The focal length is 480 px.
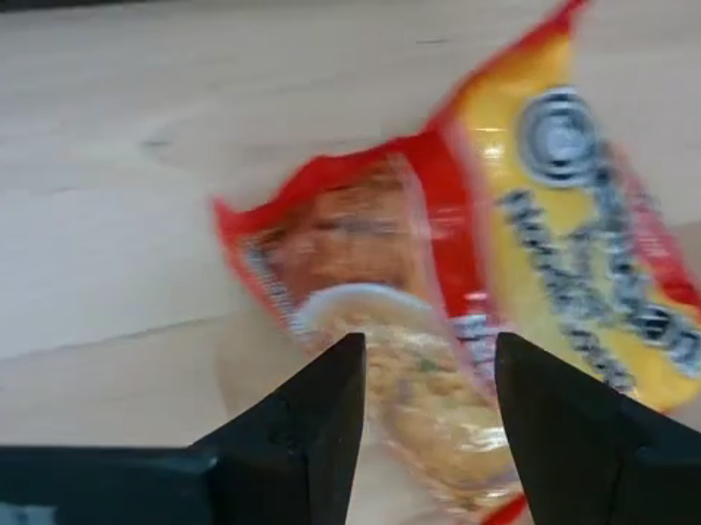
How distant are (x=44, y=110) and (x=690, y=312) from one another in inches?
7.86

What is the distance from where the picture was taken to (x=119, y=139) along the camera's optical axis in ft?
0.488

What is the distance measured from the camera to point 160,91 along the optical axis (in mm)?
148

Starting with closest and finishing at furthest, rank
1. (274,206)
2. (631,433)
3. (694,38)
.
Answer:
(631,433) < (274,206) < (694,38)

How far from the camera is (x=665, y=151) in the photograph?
0.562 feet

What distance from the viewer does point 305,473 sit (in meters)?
0.057

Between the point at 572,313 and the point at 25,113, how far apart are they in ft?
0.551

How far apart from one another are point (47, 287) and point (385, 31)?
0.133 metres

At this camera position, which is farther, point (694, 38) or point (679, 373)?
point (694, 38)

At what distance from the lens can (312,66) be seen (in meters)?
0.153

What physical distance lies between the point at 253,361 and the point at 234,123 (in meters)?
0.077

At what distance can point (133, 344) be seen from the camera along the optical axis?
0.155m

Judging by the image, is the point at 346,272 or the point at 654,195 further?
the point at 654,195

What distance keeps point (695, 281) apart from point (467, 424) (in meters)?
0.118

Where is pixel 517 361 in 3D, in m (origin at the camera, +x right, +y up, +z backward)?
(0.032, -0.019, -0.088)

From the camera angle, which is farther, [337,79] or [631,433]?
[337,79]

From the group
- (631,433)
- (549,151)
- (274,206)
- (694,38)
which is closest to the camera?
(631,433)

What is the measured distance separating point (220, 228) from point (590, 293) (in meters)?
0.113

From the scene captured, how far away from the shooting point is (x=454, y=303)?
0.129m

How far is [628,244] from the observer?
0.129m

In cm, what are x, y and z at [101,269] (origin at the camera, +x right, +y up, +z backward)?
(-7.7, -0.2, -15.2)

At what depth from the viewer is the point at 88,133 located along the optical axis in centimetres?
14.7

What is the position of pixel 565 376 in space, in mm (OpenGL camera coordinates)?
(37, -20, -79)
